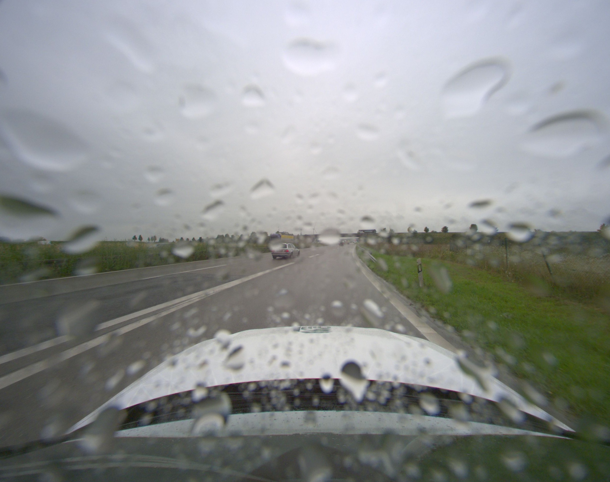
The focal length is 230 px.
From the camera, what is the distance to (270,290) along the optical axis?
7.00m

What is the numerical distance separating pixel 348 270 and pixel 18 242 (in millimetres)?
15200

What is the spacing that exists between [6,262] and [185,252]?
9.20 m

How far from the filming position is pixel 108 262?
39.4 ft

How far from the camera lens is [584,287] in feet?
20.6

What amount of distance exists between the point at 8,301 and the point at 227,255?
17323mm

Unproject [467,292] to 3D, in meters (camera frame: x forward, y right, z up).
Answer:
(7.12, 4.95, -1.64)

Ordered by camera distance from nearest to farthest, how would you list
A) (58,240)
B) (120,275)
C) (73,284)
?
1. (73,284)
2. (120,275)
3. (58,240)

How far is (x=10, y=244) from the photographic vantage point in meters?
9.89

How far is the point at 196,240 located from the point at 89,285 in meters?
14.0

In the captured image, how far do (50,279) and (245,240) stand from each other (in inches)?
852

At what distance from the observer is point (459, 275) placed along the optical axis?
442 inches

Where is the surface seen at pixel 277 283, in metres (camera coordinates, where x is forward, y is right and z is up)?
(8.10, -1.15, -1.54)

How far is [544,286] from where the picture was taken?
7528mm

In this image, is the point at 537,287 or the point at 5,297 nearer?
the point at 5,297

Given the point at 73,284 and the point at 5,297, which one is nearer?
the point at 5,297

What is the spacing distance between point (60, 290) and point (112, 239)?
8116 mm

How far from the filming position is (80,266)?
1073 centimetres

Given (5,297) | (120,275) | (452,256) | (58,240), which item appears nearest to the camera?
(5,297)

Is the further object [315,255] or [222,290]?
[315,255]

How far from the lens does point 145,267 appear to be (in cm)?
1383

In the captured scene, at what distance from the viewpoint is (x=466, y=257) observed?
16551 mm

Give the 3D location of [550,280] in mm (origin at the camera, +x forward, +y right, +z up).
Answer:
(7539, 7963, -1322)
